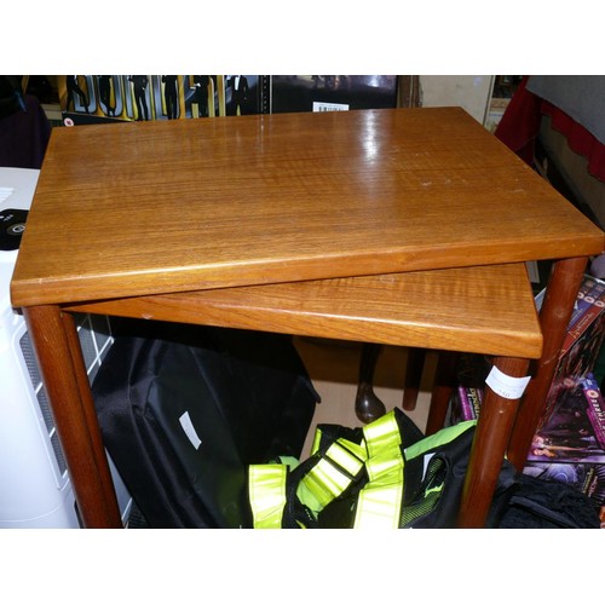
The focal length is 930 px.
Between the white paper tag at column 506, row 384 and the black fabric bag at column 199, row 418, the greater distance from the camera belongs to the black fabric bag.
The depth of the yellow hi-vis vest is one hundred thirteen centimetres.
Of the two, the leg of nested table at column 73, row 413 and the reflective strip at column 381, row 477, the one nearest the camera is the leg of nested table.
The estimated distance from the yellow hi-vis vest at column 341, row 477 to the reflective strip at column 381, row 477 is five centimetres.
In this photo, of point column 487, row 271 and point column 196, row 449, the more distant one is point column 196, row 449.
From the lens, point column 258, row 439 is about one hundred thirty centimetres away.
